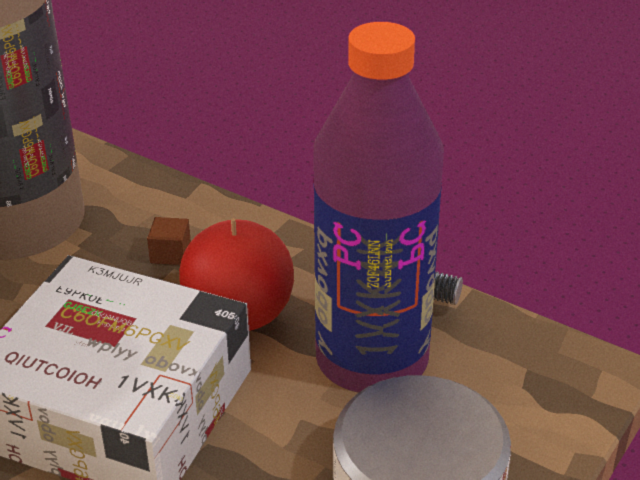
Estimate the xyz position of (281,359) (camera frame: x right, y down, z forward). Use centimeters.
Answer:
(-2.1, 6.6, 65.5)

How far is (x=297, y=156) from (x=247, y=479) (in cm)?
191.3

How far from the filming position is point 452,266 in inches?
86.35

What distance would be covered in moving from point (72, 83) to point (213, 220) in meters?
2.054

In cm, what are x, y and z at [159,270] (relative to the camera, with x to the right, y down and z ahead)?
(-9.7, 1.8, 71.6)

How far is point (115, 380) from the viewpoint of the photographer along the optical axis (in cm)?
57.3

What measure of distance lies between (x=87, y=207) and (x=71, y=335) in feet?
0.602

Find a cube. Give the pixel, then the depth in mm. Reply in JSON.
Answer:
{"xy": [168, 240], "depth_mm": 707}

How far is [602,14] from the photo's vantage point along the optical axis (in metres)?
2.963

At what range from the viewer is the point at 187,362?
0.582m

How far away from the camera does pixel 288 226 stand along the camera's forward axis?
2.457 ft

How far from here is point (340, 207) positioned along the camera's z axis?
563 mm

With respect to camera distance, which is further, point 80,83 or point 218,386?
point 80,83

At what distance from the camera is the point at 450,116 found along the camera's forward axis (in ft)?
8.519

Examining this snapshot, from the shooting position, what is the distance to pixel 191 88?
106.12 inches

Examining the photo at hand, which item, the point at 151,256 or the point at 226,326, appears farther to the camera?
the point at 151,256

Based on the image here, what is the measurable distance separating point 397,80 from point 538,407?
201mm

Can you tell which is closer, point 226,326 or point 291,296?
point 226,326
